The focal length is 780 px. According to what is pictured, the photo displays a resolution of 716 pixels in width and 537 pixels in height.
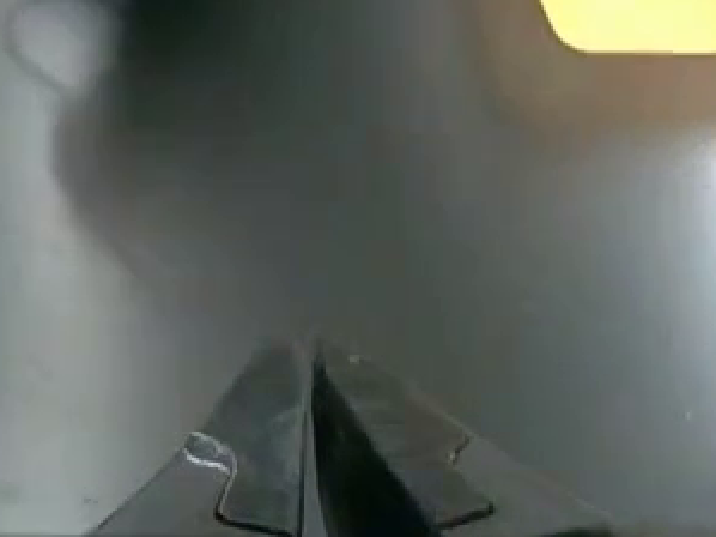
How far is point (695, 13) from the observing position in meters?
0.433

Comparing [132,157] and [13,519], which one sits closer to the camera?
[13,519]

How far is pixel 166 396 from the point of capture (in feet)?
0.962

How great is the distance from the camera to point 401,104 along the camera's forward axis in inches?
15.75

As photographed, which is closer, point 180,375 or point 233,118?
point 180,375

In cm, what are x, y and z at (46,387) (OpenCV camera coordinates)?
(-11.8, 4.5, 28.3)

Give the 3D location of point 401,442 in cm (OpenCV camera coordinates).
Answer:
(0.4, 1.6, 7.6)

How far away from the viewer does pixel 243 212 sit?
34.5cm

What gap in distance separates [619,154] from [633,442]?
0.152 meters

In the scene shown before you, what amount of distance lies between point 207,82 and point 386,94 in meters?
0.092

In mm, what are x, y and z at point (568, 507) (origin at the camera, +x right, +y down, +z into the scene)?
(17, 19, 67)

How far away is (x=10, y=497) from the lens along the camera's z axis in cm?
26.2

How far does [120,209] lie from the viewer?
331 mm

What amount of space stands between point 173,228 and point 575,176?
198 millimetres

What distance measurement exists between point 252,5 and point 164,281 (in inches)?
7.08

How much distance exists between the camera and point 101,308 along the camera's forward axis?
0.305m

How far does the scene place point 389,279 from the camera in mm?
344

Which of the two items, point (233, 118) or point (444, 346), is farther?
point (233, 118)

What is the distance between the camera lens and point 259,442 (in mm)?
73

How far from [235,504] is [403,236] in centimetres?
29.9

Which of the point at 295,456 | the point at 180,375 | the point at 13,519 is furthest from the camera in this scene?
the point at 180,375

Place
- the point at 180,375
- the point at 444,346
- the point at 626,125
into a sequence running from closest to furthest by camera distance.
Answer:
the point at 180,375
the point at 444,346
the point at 626,125
